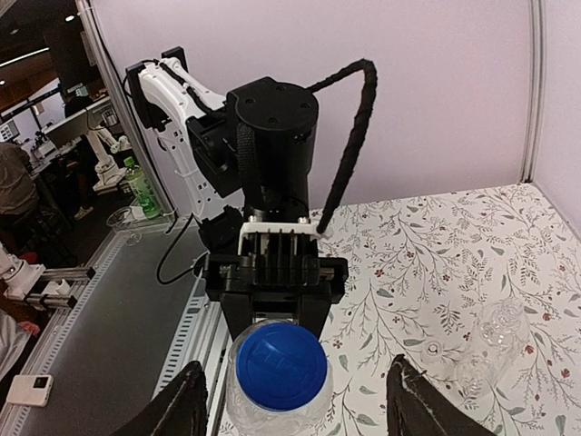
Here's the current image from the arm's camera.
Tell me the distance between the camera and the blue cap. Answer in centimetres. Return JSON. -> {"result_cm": 8.6}
